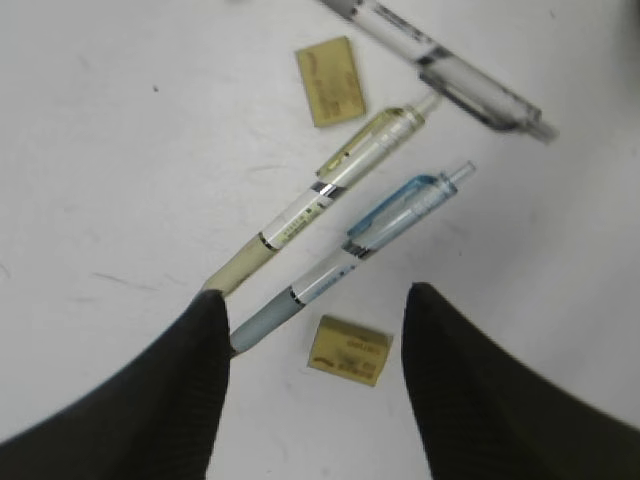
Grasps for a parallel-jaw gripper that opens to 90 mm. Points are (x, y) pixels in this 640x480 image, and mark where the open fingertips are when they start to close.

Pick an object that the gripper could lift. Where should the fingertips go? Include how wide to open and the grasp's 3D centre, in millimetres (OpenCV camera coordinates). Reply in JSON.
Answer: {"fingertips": [[335, 388], [362, 302]], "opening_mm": 45, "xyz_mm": [12, 57, 224]}

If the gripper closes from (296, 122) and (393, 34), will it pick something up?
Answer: No

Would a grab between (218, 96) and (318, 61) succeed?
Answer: No

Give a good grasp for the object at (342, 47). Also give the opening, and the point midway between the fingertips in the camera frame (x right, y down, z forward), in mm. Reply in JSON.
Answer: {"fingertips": [[280, 97], [386, 68]], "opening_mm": 44, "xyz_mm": [4, -55, 198]}

